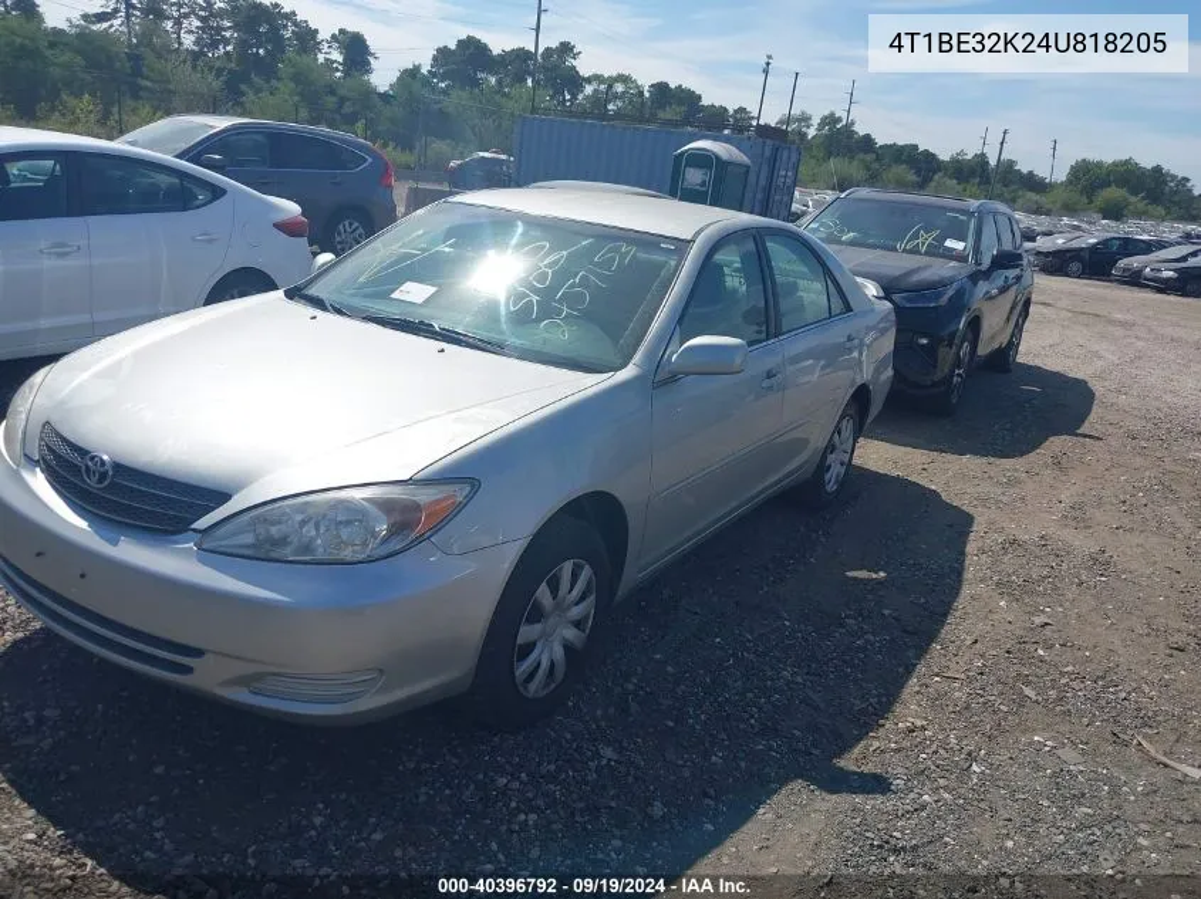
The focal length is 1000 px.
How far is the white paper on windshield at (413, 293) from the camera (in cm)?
395.3
